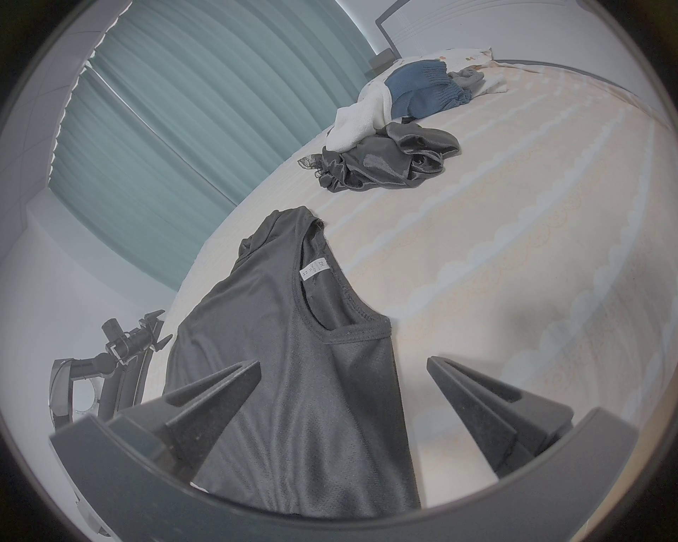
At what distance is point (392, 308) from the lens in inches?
5.27

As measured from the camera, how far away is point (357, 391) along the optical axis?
0.341 ft

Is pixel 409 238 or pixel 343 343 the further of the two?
pixel 409 238

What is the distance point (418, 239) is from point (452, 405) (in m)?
0.129

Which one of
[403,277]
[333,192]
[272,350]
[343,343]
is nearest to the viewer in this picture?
[343,343]

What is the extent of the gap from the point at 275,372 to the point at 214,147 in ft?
5.653

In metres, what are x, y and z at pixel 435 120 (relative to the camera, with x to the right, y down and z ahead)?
(0.188, -0.290, 0.265)

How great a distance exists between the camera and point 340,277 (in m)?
0.183

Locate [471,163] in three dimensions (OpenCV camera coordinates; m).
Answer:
(0.152, -0.122, 0.161)

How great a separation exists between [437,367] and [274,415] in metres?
0.140

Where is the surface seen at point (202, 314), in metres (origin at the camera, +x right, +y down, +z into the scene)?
(-0.315, 0.102, 0.359)

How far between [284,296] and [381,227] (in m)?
0.138

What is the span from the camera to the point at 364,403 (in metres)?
0.098

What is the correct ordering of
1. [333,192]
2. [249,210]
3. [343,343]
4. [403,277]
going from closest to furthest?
[343,343] < [403,277] < [333,192] < [249,210]

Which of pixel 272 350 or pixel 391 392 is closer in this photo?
pixel 391 392

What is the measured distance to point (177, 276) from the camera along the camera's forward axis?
6.136ft

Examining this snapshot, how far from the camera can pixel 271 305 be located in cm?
22.3

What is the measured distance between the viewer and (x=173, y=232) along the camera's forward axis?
4.894 feet

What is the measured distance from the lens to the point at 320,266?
197 mm

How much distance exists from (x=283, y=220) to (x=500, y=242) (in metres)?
0.309

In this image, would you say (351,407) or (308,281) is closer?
(351,407)

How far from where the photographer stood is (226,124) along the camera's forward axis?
1.022 m

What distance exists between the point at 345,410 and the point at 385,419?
3.0 centimetres
